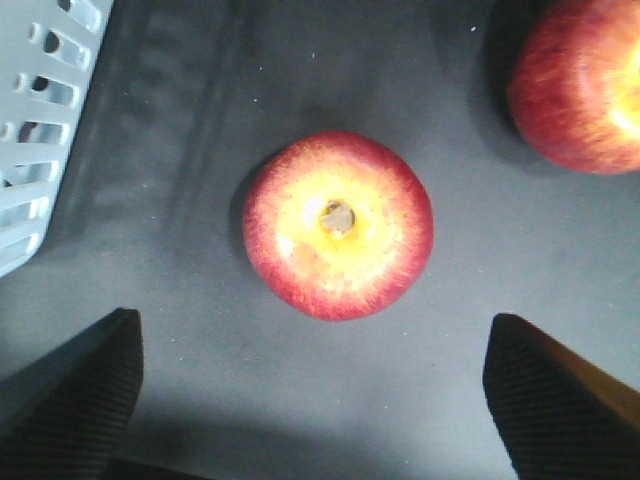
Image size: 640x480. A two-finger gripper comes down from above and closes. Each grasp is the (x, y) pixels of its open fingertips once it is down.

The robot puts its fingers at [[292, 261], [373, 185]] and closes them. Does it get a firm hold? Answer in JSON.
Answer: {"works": false, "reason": "too_narrow"}

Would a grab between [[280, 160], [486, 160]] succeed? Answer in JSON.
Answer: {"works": false, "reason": "finger_hits_object"}

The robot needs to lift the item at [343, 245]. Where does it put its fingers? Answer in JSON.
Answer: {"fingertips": [[262, 298], [404, 147]]}

